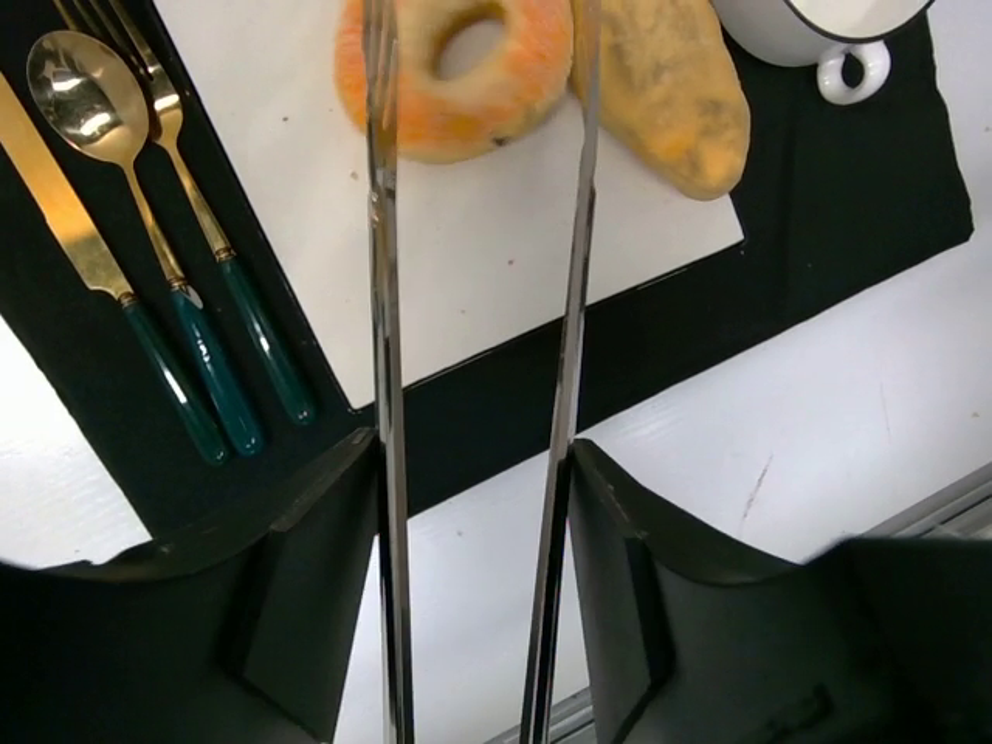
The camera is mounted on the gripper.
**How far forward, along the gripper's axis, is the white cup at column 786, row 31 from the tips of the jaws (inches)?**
It's 8.1 inches.

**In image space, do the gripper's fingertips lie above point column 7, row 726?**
Yes.

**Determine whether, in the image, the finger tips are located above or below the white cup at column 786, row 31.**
The finger tips appear below the white cup at column 786, row 31 in the image.

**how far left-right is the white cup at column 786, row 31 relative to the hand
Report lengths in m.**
Around 0.132 meters to the right.

